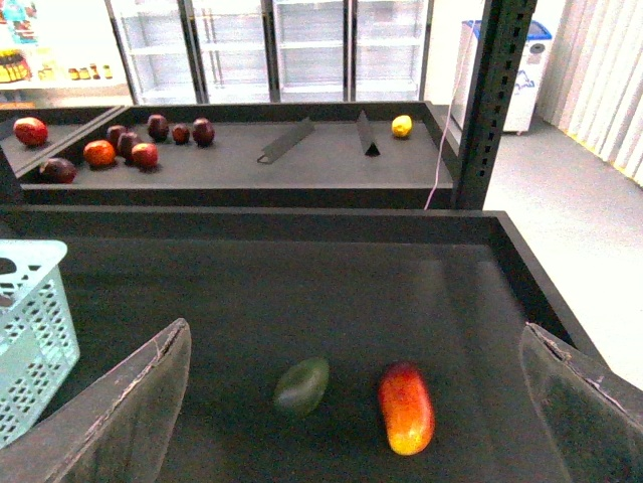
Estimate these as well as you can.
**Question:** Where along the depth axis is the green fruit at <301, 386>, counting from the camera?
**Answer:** about 50.3 centimetres

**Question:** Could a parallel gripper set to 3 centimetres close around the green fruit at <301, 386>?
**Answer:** no

